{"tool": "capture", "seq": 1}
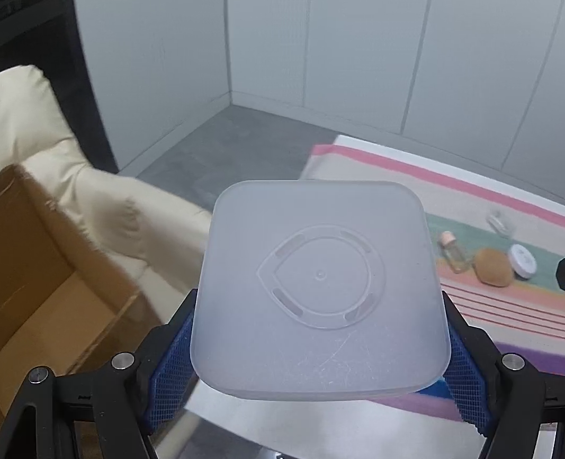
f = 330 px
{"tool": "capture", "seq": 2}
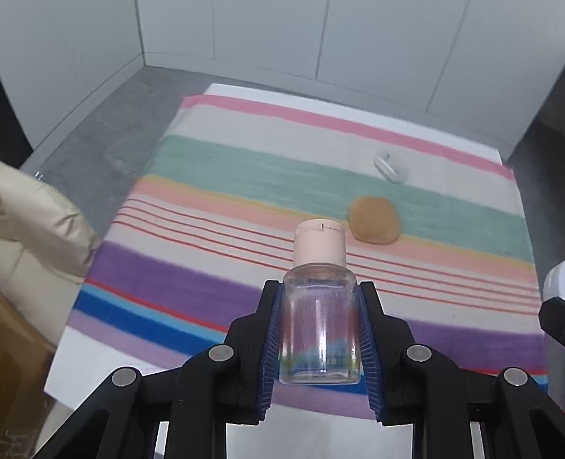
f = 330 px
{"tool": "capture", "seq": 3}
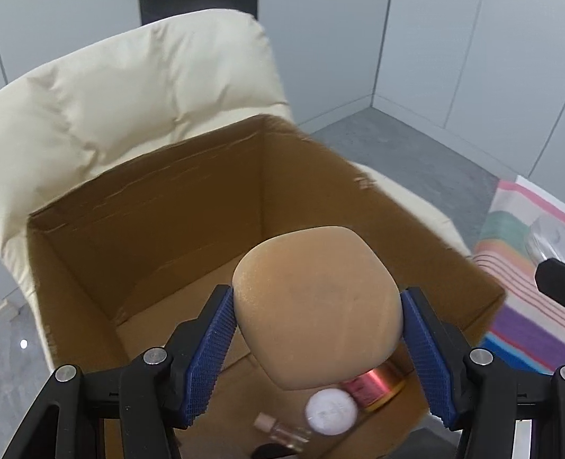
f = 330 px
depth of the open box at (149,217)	33.7cm.
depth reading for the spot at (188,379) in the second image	7.0cm.
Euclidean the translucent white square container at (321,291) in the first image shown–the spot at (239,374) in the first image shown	3.6cm.
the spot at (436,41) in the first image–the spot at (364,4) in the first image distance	30.7cm.
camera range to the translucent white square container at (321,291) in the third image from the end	10.1cm.
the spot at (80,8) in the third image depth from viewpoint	51.8cm.
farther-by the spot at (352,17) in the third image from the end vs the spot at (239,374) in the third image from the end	95.3cm.
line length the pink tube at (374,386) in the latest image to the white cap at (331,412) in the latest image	5.4cm.
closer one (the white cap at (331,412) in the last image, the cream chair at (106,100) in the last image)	The white cap.
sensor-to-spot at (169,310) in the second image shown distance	31.8cm.
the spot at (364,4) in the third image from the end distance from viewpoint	98.0cm.
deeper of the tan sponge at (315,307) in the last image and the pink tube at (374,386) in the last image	The pink tube.
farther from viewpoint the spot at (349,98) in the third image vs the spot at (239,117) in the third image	The spot at (349,98) in the third image.
